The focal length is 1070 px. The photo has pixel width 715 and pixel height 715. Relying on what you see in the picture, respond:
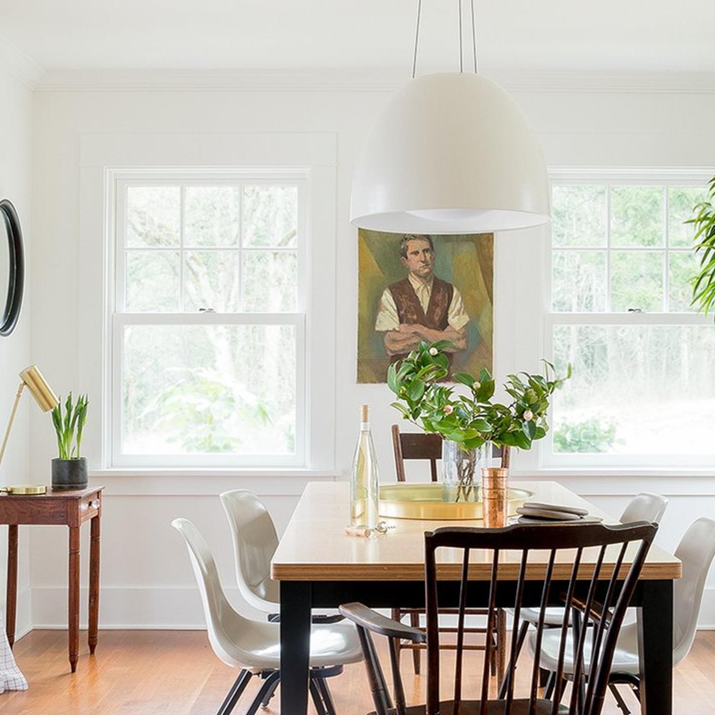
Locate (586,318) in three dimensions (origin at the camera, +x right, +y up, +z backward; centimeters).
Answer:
(114, 19, -530)

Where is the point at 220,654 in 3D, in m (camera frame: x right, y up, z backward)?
(-0.37, -0.80, -2.90)

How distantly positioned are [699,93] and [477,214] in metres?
2.40

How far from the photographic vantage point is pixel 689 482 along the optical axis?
17.0 ft

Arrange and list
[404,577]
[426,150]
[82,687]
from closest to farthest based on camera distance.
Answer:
[404,577] → [426,150] → [82,687]

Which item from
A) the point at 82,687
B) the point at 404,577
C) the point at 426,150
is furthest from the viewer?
the point at 82,687

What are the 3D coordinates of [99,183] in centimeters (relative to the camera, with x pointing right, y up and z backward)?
(-126, 85, -532)

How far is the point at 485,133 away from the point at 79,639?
3265mm

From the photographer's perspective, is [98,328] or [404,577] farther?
[98,328]

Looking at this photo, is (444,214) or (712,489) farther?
(712,489)

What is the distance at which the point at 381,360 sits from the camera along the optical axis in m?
5.23

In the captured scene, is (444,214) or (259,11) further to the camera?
(259,11)

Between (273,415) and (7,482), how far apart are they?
1271mm

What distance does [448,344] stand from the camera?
13.9 ft

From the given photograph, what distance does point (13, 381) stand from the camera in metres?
5.09

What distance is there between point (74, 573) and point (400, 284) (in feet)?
6.57

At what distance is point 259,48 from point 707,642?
11.2 ft

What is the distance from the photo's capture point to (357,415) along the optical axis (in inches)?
208

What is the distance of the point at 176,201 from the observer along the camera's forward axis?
5.42 metres

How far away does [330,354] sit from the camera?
5.27 meters

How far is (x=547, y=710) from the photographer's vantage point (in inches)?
92.6

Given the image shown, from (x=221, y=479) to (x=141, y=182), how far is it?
1.53 m

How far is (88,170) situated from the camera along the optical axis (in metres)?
5.32
